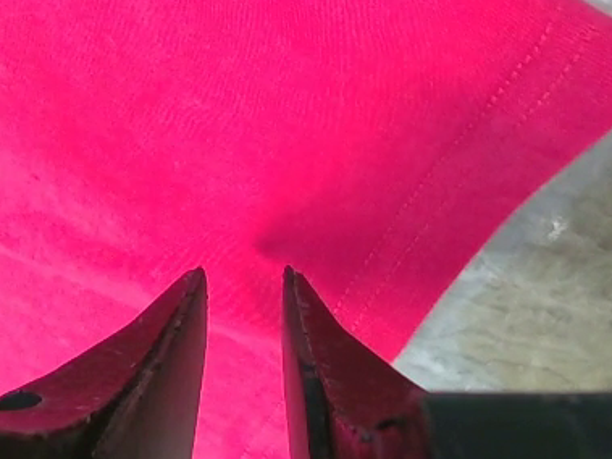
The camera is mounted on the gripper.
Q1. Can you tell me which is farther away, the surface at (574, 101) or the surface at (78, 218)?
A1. the surface at (78, 218)

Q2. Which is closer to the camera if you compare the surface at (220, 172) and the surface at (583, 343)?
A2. the surface at (220, 172)

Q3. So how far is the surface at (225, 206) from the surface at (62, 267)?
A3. 2.2 inches

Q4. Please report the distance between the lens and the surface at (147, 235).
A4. 6.6 inches

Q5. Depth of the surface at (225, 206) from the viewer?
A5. 6.4 inches

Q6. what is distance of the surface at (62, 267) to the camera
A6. 7.1 inches

